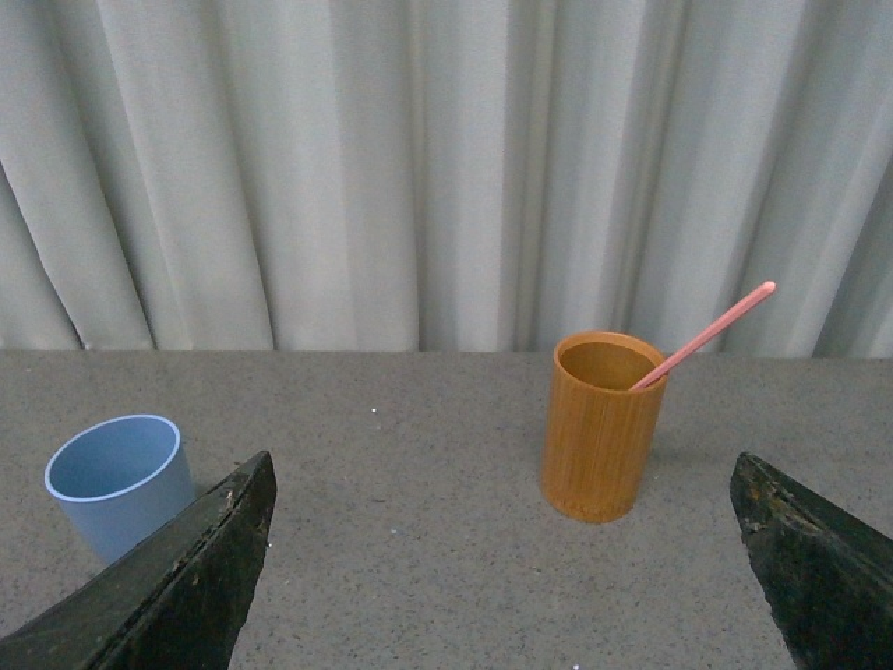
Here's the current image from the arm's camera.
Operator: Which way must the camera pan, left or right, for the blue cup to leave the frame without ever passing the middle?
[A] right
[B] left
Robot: A
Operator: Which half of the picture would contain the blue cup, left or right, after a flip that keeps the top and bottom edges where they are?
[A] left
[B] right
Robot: B
